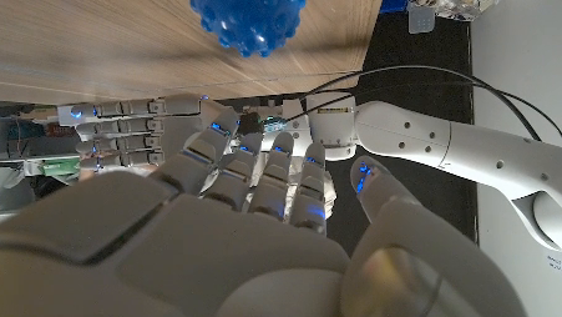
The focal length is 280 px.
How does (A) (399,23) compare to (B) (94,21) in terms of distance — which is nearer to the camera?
(B) (94,21)

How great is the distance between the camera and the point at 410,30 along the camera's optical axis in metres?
1.59

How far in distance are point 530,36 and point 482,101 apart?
487mm

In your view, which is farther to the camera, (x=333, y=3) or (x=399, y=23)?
(x=399, y=23)

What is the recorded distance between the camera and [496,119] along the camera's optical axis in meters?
1.42

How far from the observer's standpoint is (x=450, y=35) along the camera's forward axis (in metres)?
1.63

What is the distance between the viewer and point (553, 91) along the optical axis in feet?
3.32

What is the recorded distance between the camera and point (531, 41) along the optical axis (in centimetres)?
110.6

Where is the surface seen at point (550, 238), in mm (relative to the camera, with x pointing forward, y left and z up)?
(333, -365, -101)

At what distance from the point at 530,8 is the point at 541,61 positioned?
0.791ft

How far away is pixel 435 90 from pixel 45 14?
1.91m

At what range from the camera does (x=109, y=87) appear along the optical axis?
0.55 metres

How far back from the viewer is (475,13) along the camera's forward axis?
1.39 meters

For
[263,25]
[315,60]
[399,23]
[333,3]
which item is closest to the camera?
[263,25]

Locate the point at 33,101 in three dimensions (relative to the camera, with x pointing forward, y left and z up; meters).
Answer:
(0.640, 0.503, 0.110)

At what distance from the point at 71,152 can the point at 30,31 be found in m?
1.72

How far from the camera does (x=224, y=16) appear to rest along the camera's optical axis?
139mm

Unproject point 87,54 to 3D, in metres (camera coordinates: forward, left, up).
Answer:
(0.348, 0.220, 0.112)

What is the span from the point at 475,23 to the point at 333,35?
1.78m

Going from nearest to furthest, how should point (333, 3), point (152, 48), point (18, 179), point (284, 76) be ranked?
1. point (333, 3)
2. point (152, 48)
3. point (284, 76)
4. point (18, 179)

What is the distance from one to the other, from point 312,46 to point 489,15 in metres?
1.65

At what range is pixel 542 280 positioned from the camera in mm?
1129
